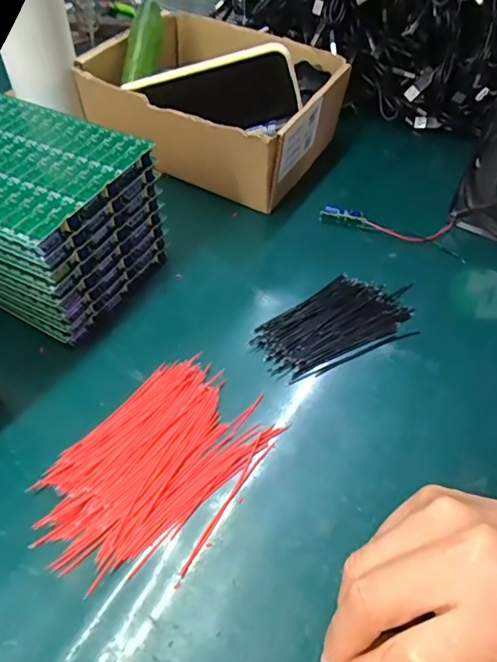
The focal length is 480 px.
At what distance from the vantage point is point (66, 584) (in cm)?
25.4

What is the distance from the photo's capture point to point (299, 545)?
27.1 cm

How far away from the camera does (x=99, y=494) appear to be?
28.0 centimetres

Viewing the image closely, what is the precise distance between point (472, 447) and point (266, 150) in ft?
0.895

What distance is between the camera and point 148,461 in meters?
0.294

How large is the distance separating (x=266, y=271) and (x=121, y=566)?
0.841 feet

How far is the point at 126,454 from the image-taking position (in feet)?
0.968

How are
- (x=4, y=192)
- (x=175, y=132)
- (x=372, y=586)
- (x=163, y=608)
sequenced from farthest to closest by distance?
(x=175, y=132), (x=4, y=192), (x=163, y=608), (x=372, y=586)

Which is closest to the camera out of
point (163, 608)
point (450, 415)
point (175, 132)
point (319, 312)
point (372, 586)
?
point (372, 586)

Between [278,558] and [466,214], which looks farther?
[466,214]

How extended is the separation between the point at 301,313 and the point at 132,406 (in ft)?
0.469

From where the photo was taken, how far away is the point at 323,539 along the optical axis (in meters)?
0.274

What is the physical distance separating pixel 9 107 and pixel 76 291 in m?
0.161

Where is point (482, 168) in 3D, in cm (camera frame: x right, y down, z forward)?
(19.9, -13.9, 41.3)

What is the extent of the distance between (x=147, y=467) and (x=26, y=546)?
75mm

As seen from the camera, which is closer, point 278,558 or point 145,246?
point 278,558

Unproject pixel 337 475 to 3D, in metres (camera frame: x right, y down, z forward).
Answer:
(0.055, 0.088, 0.300)

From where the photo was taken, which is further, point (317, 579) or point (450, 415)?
point (450, 415)

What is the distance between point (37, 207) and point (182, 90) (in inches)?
8.93

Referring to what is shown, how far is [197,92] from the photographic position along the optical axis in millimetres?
449

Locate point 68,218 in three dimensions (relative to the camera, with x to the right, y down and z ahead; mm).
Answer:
(-109, -68, 292)

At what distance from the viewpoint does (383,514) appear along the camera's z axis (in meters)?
0.285

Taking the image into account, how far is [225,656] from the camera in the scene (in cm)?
23.7
